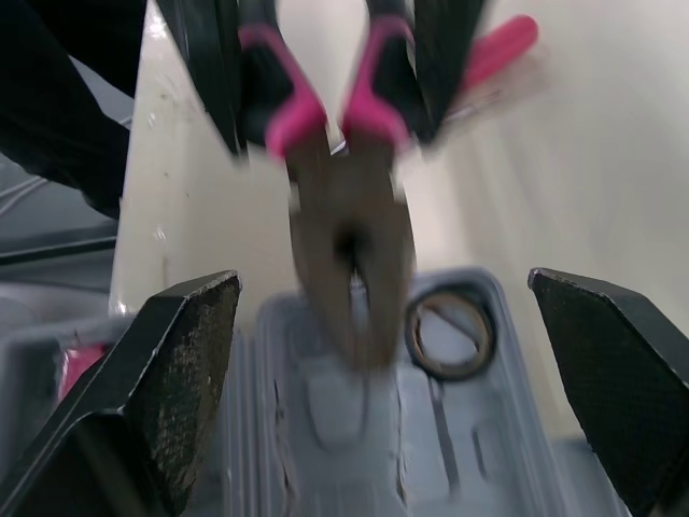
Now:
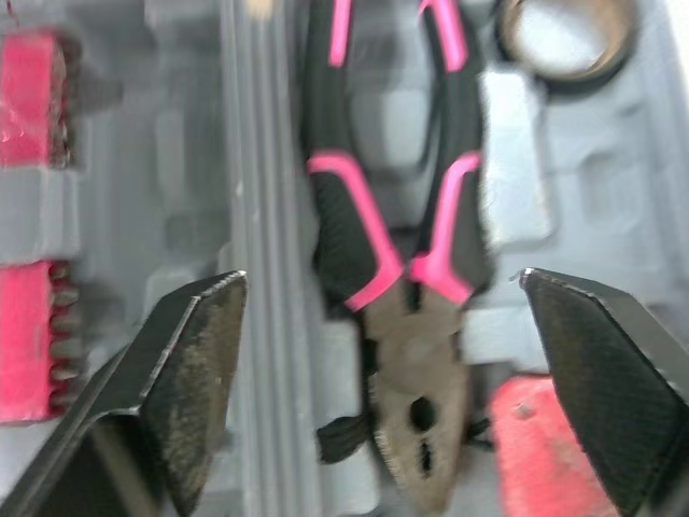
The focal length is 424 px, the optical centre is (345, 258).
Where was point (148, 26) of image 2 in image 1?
hidden
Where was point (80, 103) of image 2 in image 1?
hidden
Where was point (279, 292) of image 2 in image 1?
out of view
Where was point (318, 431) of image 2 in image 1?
out of view
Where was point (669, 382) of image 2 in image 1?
on the gripper
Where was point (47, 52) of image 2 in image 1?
hidden
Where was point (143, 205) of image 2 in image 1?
hidden
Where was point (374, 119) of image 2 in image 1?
[326, 397]
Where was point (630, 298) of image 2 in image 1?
on the gripper
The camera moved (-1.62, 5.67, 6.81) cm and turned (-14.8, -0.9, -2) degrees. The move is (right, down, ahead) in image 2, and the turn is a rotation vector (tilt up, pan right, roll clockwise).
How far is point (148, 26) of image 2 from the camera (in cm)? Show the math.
In image 1: hidden, so can't triangulate
Estimated depth: about 13.5 cm
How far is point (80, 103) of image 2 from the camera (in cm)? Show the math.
In image 1: hidden, so can't triangulate
Estimated depth: about 14.0 cm
